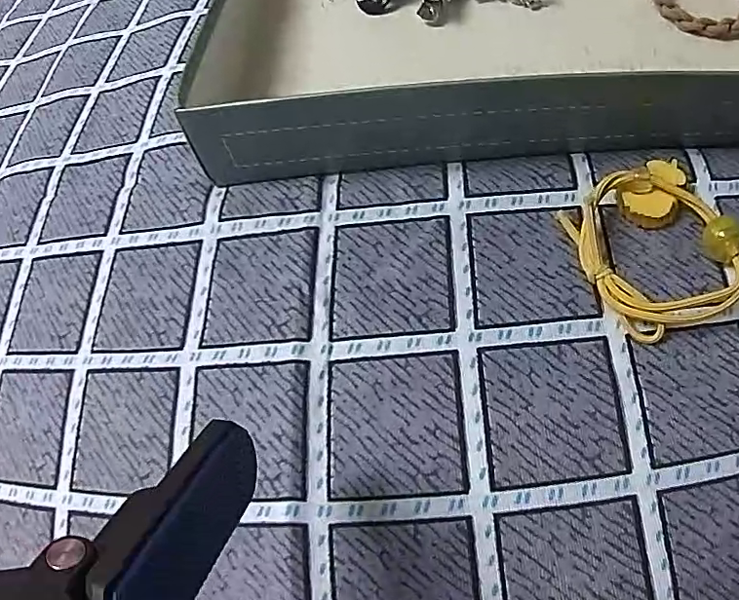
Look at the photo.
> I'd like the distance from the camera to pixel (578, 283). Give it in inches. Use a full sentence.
Pixel (578, 283) sits 6.2 in from the camera.
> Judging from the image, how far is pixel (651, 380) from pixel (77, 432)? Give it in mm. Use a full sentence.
The real-world distance between pixel (651, 380) and pixel (77, 432) is approximately 162 mm.
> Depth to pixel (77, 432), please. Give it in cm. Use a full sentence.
The depth of pixel (77, 432) is 16.2 cm.
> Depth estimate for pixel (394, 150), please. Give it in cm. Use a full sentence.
In camera coordinates, pixel (394, 150) has a depth of 17.9 cm.
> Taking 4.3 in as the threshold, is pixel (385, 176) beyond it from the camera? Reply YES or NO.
YES
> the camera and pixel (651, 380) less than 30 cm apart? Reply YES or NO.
YES
